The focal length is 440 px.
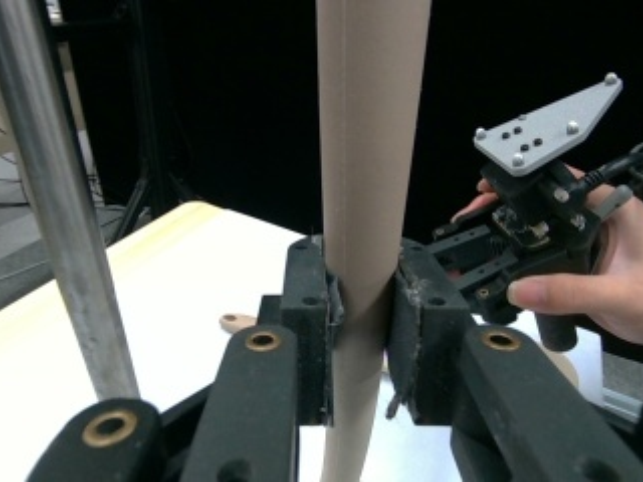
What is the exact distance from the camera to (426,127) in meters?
1.149

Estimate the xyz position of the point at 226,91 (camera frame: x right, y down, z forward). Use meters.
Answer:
(-0.298, -0.467, 1.357)

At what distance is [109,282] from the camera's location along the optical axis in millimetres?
161

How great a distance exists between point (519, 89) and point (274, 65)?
660 mm

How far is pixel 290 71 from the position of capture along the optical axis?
4.064 feet

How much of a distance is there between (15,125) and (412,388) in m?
0.125

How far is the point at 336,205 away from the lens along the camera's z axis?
81 millimetres

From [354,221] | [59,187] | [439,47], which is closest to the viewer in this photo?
[354,221]

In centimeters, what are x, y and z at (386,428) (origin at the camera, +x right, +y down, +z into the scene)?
(5.6, 16.1, 37.1)

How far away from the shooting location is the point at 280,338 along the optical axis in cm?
7.0

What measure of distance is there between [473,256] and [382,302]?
0.209 meters

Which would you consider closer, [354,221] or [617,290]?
[354,221]

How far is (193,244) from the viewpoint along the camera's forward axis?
0.576 metres

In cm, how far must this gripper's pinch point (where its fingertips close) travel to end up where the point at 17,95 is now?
10.2

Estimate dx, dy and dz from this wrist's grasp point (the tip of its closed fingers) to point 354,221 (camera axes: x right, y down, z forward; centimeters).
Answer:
(-0.3, -1.1, -3.3)

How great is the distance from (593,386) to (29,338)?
563 millimetres

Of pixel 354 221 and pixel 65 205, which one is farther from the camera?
pixel 65 205

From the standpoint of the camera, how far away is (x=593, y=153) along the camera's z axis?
0.993 metres

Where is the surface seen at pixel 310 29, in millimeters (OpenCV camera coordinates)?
(-30, -567, 1162)

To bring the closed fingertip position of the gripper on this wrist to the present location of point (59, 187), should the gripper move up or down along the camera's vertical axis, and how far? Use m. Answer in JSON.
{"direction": "up", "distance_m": 0.024}

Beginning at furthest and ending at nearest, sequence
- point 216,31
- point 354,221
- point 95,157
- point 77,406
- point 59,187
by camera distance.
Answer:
1. point 95,157
2. point 216,31
3. point 77,406
4. point 59,187
5. point 354,221

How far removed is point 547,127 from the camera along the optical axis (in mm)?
231

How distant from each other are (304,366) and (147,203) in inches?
64.33

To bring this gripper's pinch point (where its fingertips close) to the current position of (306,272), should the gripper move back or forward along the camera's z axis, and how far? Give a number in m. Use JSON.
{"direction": "back", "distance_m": 0.024}

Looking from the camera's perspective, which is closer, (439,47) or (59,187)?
(59,187)

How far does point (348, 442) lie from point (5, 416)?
1.175ft

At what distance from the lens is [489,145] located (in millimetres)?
243
